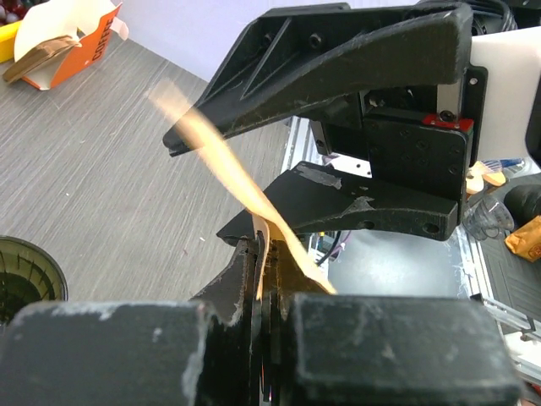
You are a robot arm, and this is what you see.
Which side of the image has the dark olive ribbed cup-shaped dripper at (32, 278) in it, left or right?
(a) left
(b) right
(a) left

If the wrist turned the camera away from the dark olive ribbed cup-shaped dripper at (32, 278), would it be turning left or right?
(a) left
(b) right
(b) right

